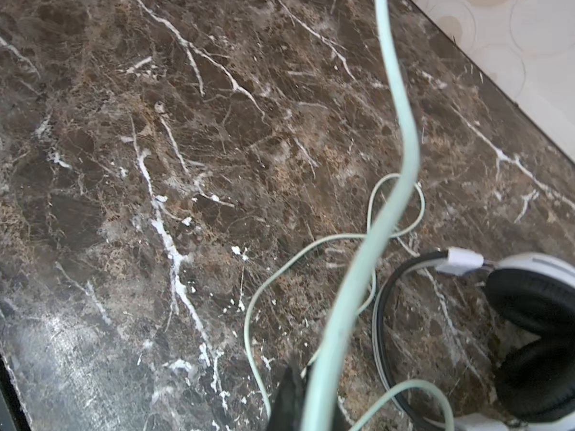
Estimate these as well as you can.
1. In this picture, how far from the camera is pixel (529, 214)?
A) 89.9cm B) 42.6cm
B
2. If I'm looking through this camera, how far away is pixel (270, 152)?
A) 41.1cm B) 19.1cm
A
3. Distance of pixel (11, 162) from the lens?
A) 36.9cm B) 18.1cm
A
4. How far back from the lens is pixel (140, 102)?
A) 41.3cm B) 77.4cm
A
